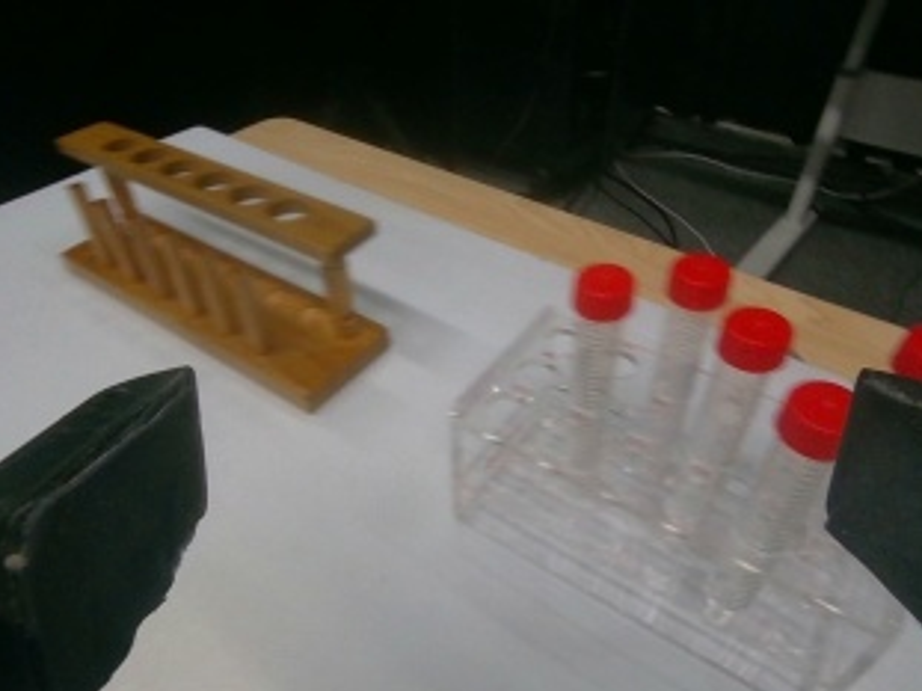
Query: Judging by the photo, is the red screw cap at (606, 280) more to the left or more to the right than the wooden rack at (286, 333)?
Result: right
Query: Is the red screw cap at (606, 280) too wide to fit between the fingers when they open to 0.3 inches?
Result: Yes.
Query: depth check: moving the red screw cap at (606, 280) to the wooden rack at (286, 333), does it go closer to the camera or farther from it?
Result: farther
